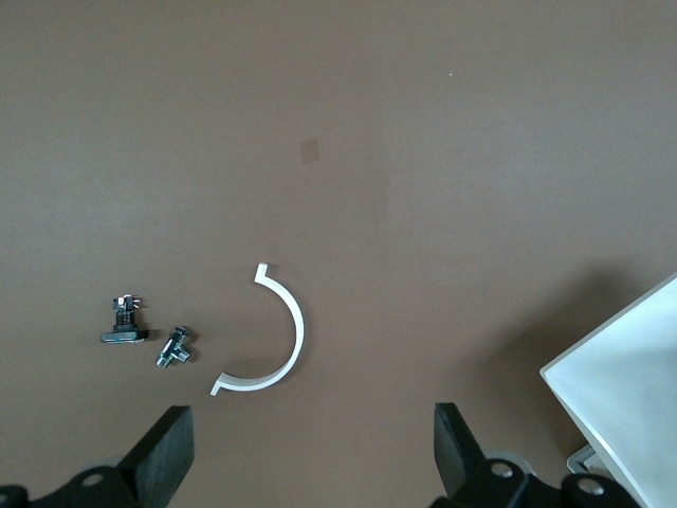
How long would a straight line from the small metal fitting at (175, 346) to point (149, 193) be (mm)? A rough figure will do. Answer: 215 millimetres
If I'm looking through this camera, how far away is the drawer at (629, 370) (mm)? A rough figure will do. Answer: 425 millimetres
what is distance of the small metal fitting at (175, 346) to the camera
Report lengths in mm. A rough figure will do. Answer: 569 millimetres
What is the distance between the camera and the brown tabletop at (423, 159) (mm)? A rough figure will do. Answer: 551 millimetres
Does point (414, 409) fall at a range of less than 1000 millimetres from the camera? Answer: Yes
Distance from the drawer at (629, 370) to the brown tabletop at (423, 159) (mm)? A rough figure will do. Answer: 340 millimetres
